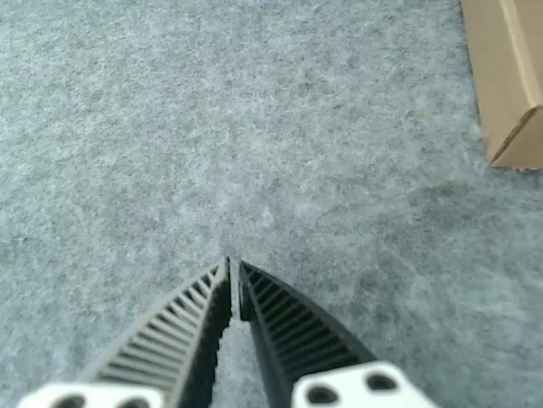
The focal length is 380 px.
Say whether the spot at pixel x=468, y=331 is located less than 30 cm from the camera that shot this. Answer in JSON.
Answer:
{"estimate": true}
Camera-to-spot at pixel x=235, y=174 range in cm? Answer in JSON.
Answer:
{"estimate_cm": 20.1}
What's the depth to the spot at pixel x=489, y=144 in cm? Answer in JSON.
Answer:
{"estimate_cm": 17.6}
